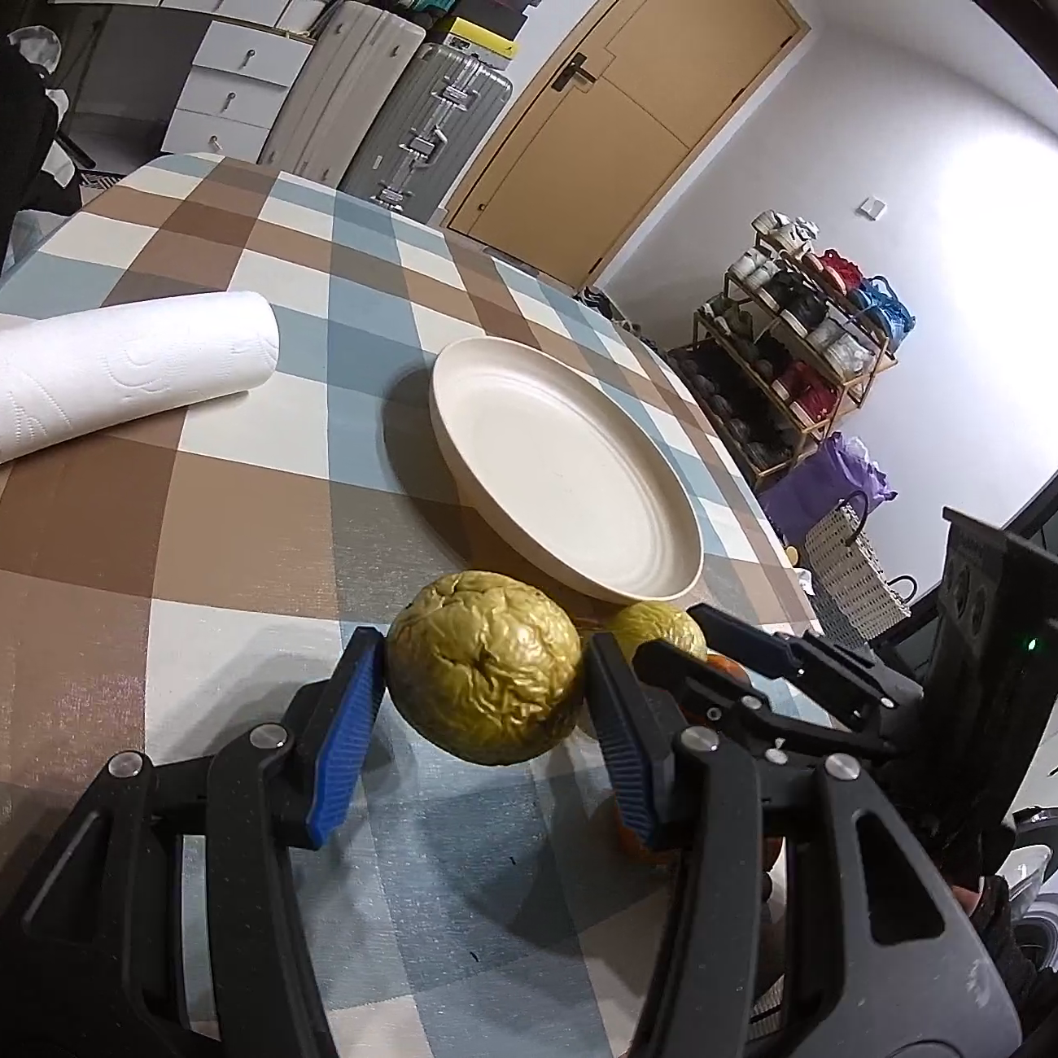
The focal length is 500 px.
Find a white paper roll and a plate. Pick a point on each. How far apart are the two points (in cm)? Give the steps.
White paper roll: pixel (83, 373), depth ≈ 14.2 cm
Plate: pixel (553, 465), depth ≈ 35.0 cm
Offset in the image plane ≈ 20.5 cm
Depth offset = 35.0 − 14.2 = 20.8 cm
Distance = √(offset in the image plane² + depth offset²) = √(20.5² + 20.8²) = 29.2 cm
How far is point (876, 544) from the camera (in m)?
1.529
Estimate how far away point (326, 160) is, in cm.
154.9
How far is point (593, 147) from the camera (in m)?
2.213
